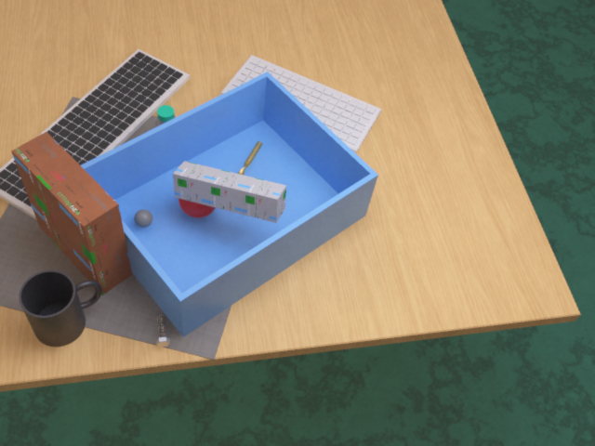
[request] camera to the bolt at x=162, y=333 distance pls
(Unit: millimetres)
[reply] 1081 millimeters
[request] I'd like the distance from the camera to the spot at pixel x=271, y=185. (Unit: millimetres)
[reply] 1110 millimeters
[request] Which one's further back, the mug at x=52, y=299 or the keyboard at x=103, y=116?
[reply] the keyboard
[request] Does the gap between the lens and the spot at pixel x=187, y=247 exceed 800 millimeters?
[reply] yes
